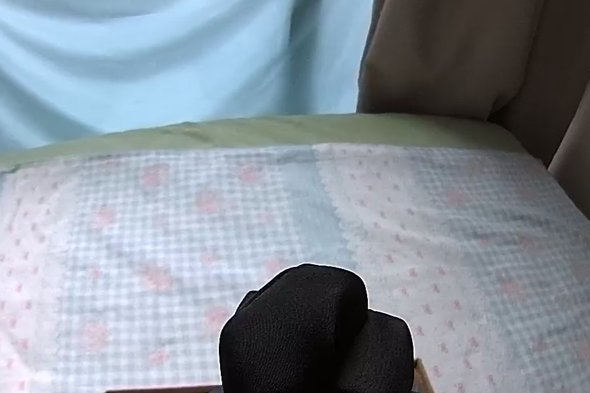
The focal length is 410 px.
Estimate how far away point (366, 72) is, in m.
0.845
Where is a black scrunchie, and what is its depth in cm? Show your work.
Position in the image: (315, 370)
Edges: (223, 390), (409, 390)
Size in pixels = 409 - 223 = 186 px
Physical size ≈ 4.2 cm
Depth = focal length × physical size / size in pixels = 410 × 4.2 / 186 = 9.3 cm
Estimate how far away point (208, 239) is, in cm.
59.3
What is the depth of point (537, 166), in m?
0.822
